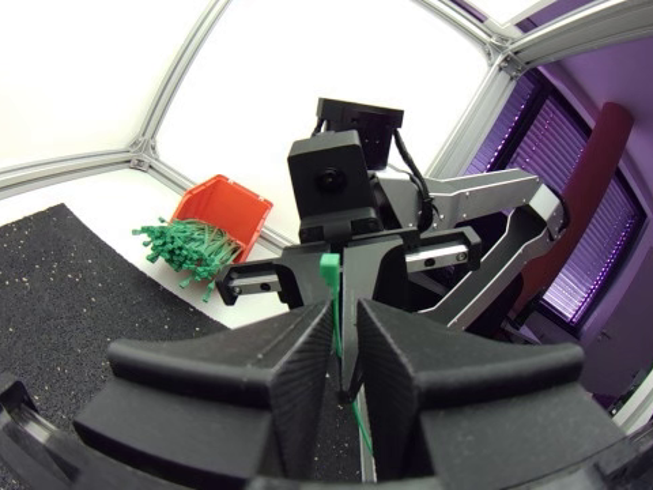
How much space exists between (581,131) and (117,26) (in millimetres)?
3293

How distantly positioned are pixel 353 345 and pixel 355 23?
0.76 m

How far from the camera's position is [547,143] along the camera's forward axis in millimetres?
2111

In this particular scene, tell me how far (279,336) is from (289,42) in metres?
0.77

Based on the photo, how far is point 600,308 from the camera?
243.6 cm

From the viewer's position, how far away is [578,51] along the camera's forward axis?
1.195 feet

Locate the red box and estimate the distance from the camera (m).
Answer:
(225, 206), 0.646 m

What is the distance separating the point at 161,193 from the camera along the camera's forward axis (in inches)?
26.55

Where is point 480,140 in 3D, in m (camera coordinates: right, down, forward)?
(0.381, -0.254, 0.663)

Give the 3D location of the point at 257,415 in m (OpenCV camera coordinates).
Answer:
(-0.010, 0.025, 0.039)

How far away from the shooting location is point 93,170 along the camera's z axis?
53.5 centimetres

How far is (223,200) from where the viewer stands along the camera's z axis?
2.115ft

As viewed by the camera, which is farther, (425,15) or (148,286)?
(425,15)

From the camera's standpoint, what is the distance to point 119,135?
24.18 inches

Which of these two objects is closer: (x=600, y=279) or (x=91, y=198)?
(x=91, y=198)

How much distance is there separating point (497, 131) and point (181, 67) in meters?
2.50

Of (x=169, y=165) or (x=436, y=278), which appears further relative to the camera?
(x=436, y=278)

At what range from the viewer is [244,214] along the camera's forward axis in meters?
0.65
